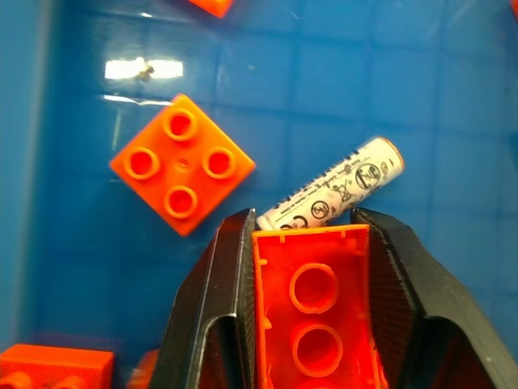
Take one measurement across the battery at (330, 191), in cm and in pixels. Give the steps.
Actual span ≈ 1.4 cm
Opposite edges: (320, 176), (343, 211)
Apparent span = √((343 - 320)² + (211 - 176)²) = 42 px
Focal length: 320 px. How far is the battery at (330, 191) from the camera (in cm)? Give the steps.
Depth = focal length · actual span / apparent span = 320 · 1.4 / 42 = 10.7 cm
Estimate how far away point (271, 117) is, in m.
0.116
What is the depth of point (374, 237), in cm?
8.1
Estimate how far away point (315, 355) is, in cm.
8.2
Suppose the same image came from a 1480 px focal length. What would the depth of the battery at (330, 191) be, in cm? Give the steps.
Depth = focal length · actual span / apparent span = 1480 · 1.4 / 42 = 49.3 cm
